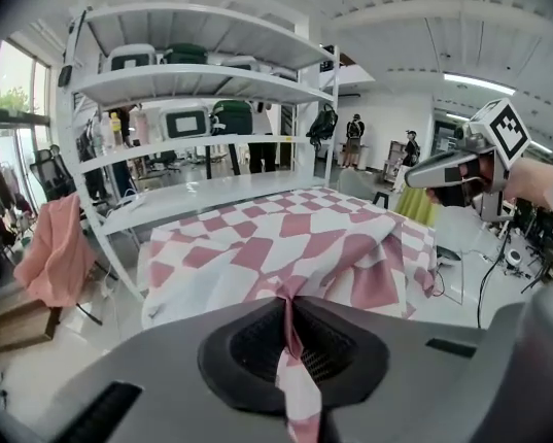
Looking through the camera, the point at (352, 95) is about 3.455 meters away.
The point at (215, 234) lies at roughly 0.415 meters from the camera.
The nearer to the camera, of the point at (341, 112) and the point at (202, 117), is the point at (202, 117).
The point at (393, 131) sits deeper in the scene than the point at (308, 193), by 2.464 meters.
